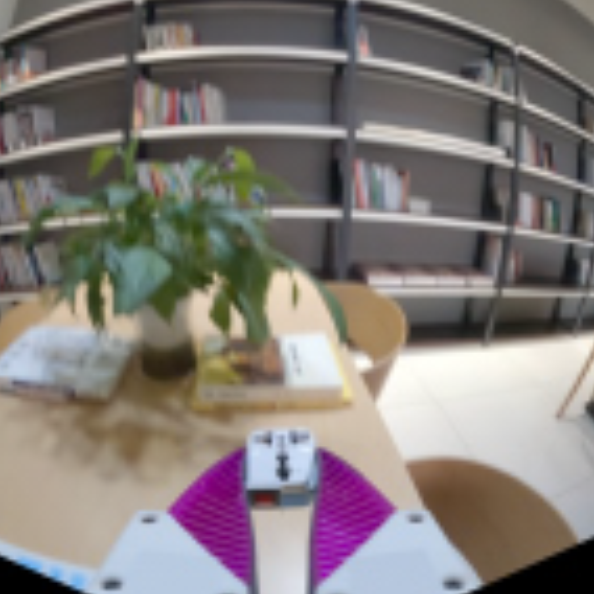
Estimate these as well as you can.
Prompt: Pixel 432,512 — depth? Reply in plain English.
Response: Around 44.1 cm.

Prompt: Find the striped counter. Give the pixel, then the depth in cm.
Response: This photo doesn't show any striped counter.

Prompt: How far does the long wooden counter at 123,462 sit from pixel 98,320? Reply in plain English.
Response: It comes to 17.7 cm.

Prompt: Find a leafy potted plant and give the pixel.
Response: 177,248

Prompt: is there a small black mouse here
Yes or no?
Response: No

